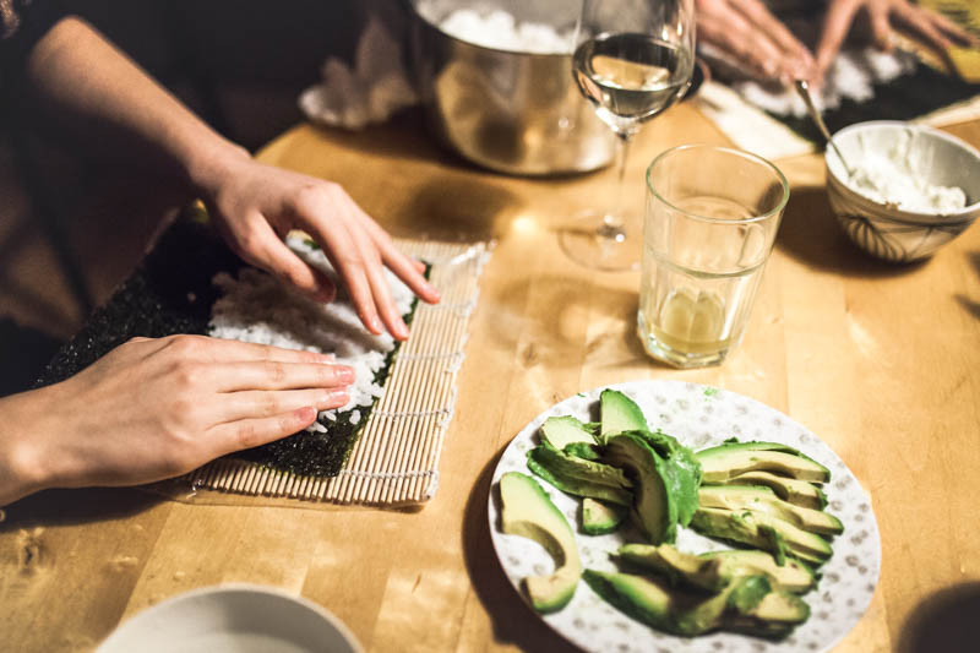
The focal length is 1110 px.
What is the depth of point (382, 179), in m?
0.927
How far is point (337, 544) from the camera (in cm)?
64.2
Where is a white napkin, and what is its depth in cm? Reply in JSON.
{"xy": [361, 83], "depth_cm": 99.4}
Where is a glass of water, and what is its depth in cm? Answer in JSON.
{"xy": [706, 249], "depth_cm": 75.2}
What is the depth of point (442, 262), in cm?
83.6
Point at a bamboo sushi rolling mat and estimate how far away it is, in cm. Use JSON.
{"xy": [391, 419], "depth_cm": 70.3}
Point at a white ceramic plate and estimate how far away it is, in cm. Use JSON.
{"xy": [234, 624], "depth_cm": 54.4}
